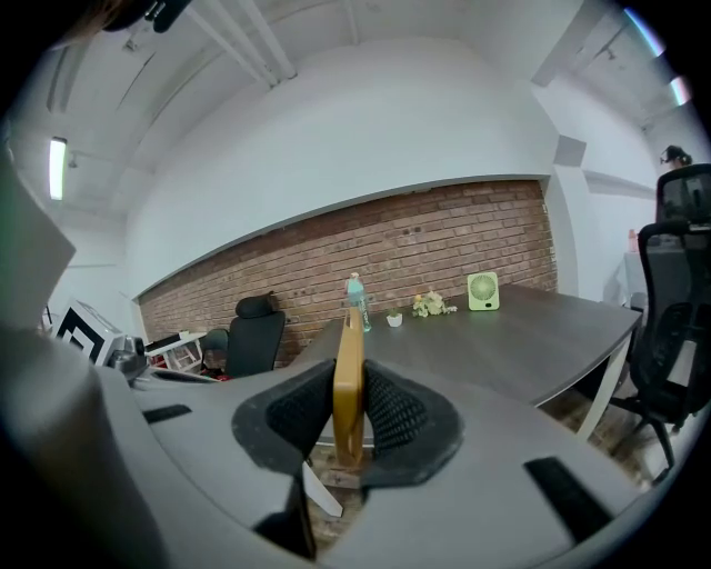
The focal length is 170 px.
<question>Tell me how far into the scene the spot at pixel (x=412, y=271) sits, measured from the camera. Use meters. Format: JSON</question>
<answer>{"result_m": 0.982}</answer>
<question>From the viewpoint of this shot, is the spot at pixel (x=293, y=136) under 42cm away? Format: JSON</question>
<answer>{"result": false}</answer>
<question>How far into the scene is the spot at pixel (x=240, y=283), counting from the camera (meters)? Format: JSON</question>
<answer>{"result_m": 1.207}</answer>
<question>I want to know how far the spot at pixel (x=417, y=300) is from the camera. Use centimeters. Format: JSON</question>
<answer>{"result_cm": 81.4}</answer>
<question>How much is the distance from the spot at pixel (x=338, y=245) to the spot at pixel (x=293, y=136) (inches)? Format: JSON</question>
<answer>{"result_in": 32.1}</answer>
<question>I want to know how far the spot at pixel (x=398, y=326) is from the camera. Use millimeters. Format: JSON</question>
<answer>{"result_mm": 729}</answer>
